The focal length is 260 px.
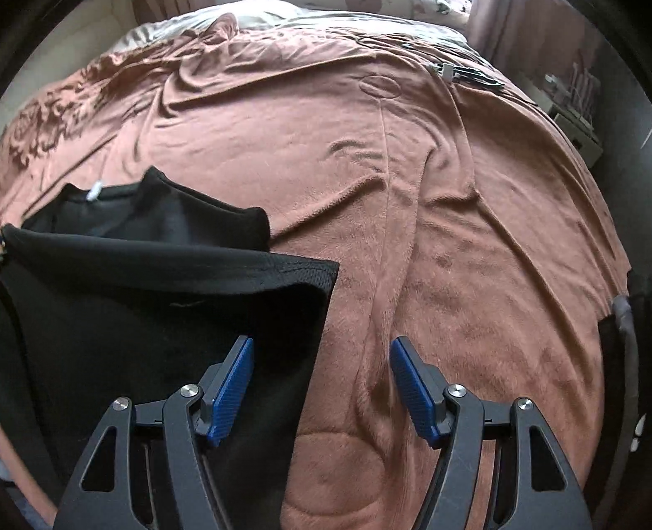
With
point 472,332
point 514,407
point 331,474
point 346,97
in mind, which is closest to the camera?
point 514,407

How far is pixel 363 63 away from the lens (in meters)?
0.306

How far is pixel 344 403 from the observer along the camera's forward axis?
13.2 cm

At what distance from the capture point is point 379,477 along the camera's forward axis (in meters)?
0.110

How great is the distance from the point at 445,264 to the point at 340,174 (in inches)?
4.61

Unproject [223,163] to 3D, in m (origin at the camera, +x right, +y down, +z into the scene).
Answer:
(-0.102, -0.103, 0.234)

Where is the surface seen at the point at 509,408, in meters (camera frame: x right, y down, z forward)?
(0.067, 0.051, 0.066)

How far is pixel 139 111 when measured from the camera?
30.7 cm

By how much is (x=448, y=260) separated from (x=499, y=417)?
5.59 inches

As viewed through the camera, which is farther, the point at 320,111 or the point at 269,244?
the point at 320,111

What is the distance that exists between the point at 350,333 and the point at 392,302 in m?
0.036

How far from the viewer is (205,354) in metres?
0.138

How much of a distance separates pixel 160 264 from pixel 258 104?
0.804ft

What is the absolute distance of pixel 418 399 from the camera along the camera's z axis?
81mm

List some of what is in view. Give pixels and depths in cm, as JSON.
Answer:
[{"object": "brown blanket", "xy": [451, 202], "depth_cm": 21.7}]

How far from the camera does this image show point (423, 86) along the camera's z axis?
0.969 feet

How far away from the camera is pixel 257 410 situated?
123 mm

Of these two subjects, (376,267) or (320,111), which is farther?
(320,111)
